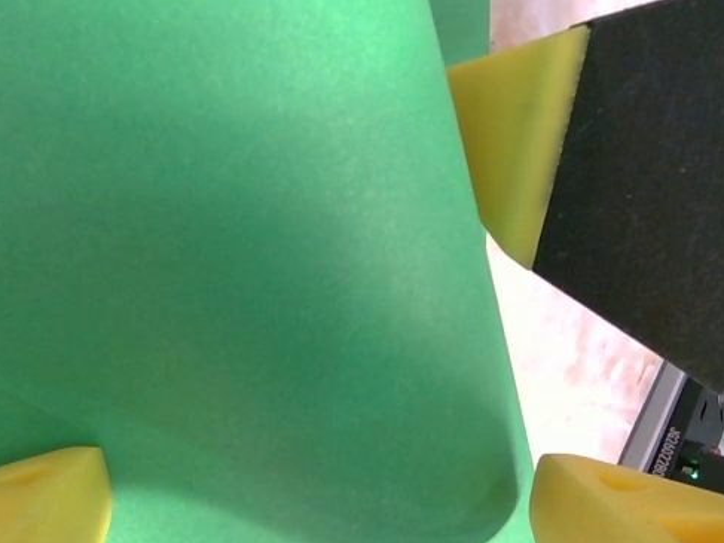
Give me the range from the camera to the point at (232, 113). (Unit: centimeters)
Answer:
~8.9 centimetres
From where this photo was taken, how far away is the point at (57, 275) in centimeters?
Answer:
~8.4 centimetres
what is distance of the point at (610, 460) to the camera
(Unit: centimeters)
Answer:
~28.4 centimetres
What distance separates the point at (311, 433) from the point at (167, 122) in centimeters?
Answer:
~5.7 centimetres
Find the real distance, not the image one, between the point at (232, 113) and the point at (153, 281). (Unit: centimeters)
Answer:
~2.9 centimetres
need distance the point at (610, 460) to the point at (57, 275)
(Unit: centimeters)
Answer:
~27.2 centimetres
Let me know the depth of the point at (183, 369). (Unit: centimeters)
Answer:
~9.3 centimetres
